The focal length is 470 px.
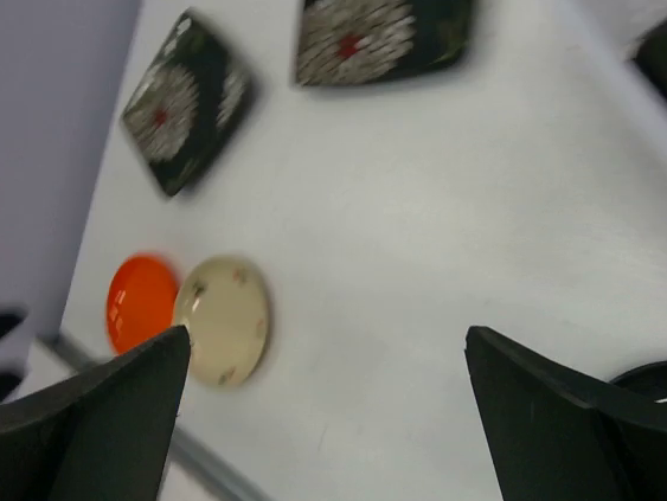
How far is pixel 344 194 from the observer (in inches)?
17.87

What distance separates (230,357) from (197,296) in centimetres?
8.8

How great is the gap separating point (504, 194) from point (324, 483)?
310 mm

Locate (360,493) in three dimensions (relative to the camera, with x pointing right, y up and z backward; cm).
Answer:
(2.5, -22.0, -41.3)

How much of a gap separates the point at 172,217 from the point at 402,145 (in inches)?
12.53

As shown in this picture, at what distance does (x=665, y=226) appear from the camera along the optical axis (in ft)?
1.018

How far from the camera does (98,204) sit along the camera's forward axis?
68.4cm

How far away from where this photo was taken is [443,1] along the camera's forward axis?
400mm

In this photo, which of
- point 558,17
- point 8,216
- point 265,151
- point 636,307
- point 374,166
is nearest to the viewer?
point 636,307

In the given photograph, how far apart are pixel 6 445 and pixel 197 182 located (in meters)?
0.533

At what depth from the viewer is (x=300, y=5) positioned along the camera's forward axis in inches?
19.64

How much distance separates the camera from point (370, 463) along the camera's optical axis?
41.0 cm

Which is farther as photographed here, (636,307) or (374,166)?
(374,166)

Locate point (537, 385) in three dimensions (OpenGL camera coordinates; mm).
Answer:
(43, -29, -98)

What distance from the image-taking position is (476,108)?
39.0 cm

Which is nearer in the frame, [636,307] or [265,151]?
[636,307]

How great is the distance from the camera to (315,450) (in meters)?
0.443

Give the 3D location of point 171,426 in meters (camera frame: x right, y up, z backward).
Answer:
(-0.046, -0.050, -0.130)

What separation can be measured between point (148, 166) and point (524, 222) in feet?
1.519

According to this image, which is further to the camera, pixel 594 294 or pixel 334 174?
pixel 334 174

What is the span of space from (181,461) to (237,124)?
40.1 centimetres

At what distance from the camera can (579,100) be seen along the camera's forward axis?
34.8 centimetres

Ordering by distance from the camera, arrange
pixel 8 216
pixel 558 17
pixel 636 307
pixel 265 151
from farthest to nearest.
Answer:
1. pixel 8 216
2. pixel 265 151
3. pixel 558 17
4. pixel 636 307
